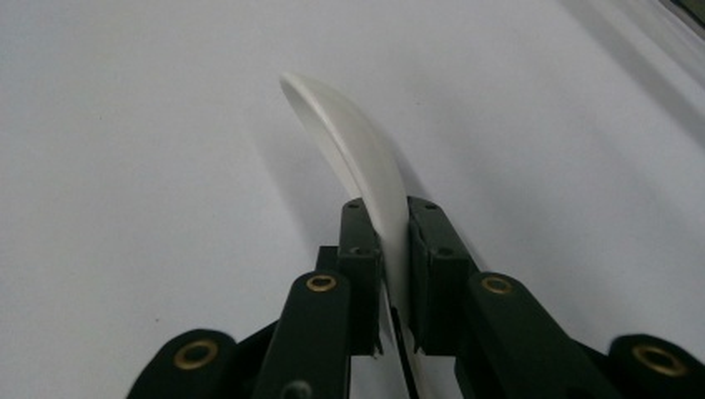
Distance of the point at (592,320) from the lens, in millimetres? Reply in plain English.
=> The z-distance from the camera to the point at (592,320) is 101 mm.
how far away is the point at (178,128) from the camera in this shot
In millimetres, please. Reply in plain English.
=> Measured from the camera, the point at (178,128) is 130 mm away.
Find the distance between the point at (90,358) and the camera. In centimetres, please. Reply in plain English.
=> Relative to the camera, the point at (90,358) sits at a depth of 10.8 cm.
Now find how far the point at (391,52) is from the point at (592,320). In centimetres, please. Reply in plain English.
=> Measured point to point, the point at (592,320) and the point at (391,52) are 10.9 cm apart.
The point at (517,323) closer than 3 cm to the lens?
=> No.
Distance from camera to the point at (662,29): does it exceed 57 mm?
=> Yes.
